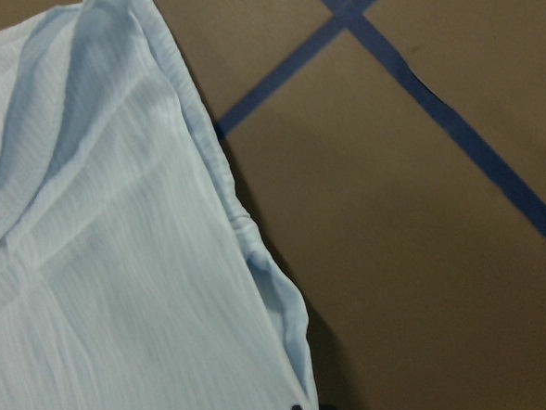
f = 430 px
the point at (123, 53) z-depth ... 9.4 inches
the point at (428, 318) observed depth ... 8.0 inches
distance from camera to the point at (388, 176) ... 8.3 inches
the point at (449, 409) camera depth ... 7.9 inches
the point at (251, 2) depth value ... 9.2 inches
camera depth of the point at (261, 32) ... 9.1 inches
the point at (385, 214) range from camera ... 8.3 inches
